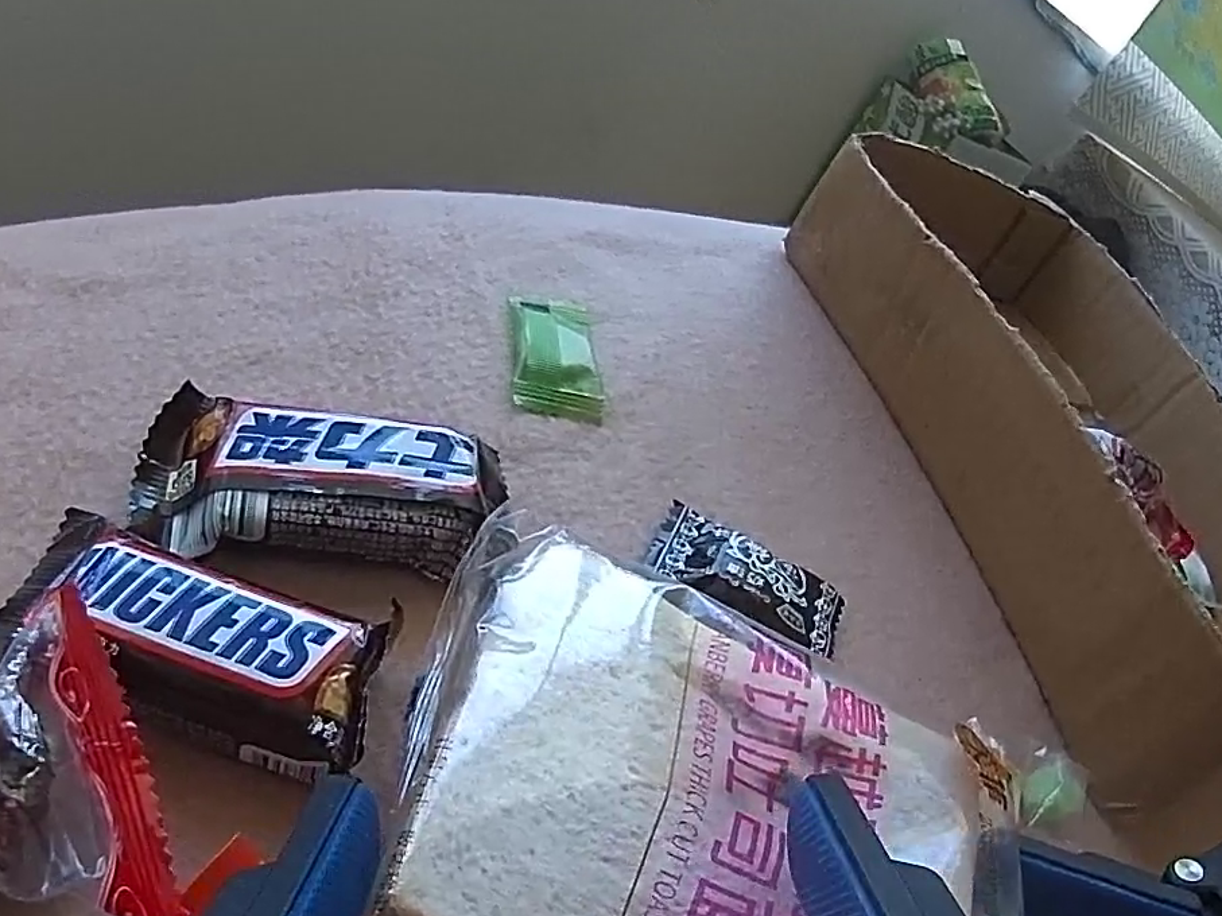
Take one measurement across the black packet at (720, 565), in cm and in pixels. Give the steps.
True size ≈ 5.2 cm
Edge pixels: (654, 532), (839, 625)
Size in pixels = √((839 - 654)² + (625 - 532)²) = 207 px
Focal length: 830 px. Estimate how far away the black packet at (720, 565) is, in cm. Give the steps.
Distance from the camera = focal length × true size / size in pixels = 830 × 5.2 / 207 = 20.9 cm
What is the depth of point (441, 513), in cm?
16.2
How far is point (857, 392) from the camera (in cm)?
27.5
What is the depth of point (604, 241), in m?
0.27
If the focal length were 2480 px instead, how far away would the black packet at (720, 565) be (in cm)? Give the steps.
Distance from the camera = focal length × true size / size in pixels = 2480 × 5.2 / 207 = 62.3 cm
